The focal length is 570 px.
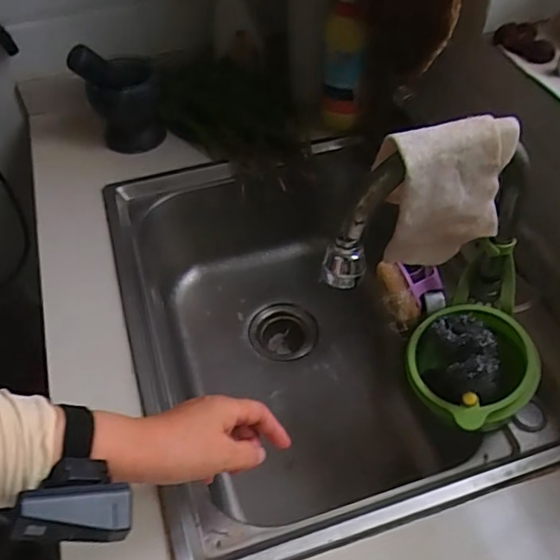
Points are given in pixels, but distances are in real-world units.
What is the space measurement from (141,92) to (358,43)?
13.08 inches

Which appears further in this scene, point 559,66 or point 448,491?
point 559,66

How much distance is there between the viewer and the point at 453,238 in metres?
0.51

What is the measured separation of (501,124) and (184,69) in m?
0.58

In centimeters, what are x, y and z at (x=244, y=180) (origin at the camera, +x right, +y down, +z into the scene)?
(-5.7, -15.7, 89.3)

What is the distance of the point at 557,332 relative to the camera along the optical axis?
639 mm

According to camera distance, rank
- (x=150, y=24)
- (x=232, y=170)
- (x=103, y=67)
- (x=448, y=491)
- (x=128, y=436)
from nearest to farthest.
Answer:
(x=128, y=436) < (x=448, y=491) < (x=103, y=67) < (x=232, y=170) < (x=150, y=24)

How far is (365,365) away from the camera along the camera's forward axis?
846mm

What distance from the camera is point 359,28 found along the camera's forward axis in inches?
32.26

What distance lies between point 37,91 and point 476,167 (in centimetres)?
68.5

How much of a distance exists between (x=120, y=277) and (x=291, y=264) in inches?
11.23

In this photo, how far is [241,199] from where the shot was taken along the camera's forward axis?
0.91 metres

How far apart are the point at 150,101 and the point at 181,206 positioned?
0.17 meters

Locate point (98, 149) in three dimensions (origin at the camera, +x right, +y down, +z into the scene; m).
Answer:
(-0.287, -0.207, 0.899)

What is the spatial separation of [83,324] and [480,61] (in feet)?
2.27

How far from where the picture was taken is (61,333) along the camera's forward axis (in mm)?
871

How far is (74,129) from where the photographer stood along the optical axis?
2.911ft

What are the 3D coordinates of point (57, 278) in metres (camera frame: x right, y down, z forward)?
(-0.342, -0.002, 0.869)

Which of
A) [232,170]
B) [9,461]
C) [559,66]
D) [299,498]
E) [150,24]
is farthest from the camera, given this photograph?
[150,24]

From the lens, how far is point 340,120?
94.2 centimetres

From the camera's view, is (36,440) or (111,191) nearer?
(36,440)

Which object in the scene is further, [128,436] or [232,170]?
[232,170]

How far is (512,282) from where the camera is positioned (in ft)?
1.96
